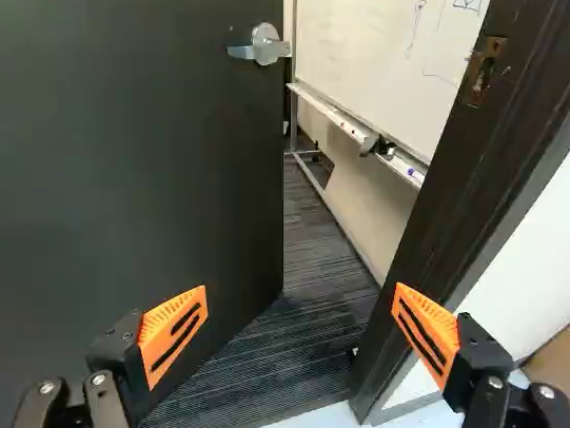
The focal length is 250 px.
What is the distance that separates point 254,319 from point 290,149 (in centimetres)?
175.5

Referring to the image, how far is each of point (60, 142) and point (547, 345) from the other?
1456mm

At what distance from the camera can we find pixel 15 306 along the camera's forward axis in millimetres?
432

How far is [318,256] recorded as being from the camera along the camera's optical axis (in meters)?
1.436

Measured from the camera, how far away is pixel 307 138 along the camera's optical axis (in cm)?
260.6

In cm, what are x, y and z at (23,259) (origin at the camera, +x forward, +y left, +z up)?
(42.4, 44.5, -7.8)

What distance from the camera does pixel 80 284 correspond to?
510 millimetres

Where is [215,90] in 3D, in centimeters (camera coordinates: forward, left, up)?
(59.4, 15.8, 27.8)

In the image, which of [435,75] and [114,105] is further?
[435,75]

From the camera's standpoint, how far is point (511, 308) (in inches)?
19.65

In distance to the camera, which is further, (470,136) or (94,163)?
(94,163)

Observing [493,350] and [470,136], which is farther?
[470,136]

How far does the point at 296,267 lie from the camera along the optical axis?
4.508ft

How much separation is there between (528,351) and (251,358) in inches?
40.03

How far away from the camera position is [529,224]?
0.309 m

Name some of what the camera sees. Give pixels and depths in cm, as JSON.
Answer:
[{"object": "whiteboard", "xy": [396, 47], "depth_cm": 87.0}]

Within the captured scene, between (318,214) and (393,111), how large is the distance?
938mm

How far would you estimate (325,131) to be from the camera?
1.947 meters
